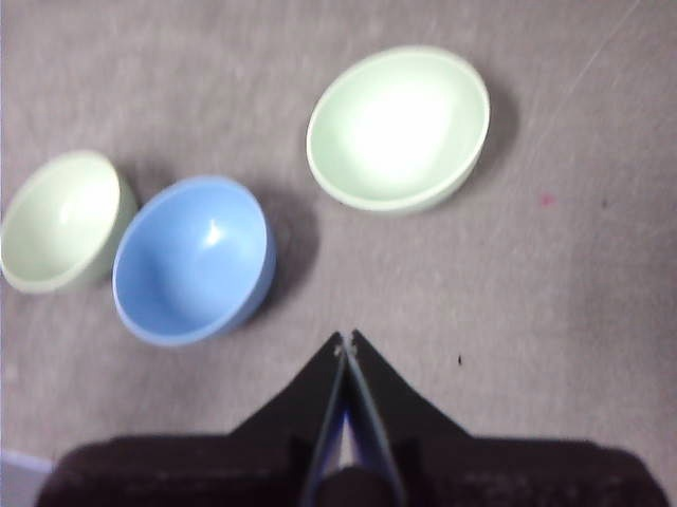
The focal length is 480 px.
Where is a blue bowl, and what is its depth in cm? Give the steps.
Pixel: (194, 259)
Edge pixels: (112, 286), (271, 233)
Size in pixels = √((271 - 112)² + (286 - 233)²) = 168 px
Actual size ≈ 14.0 cm
Depth = focal length × actual size / size in pixels = 480 × 14.0 / 168 = 40.0 cm
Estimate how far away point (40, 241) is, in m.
0.47
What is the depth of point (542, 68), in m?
0.39
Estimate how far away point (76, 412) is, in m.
0.42
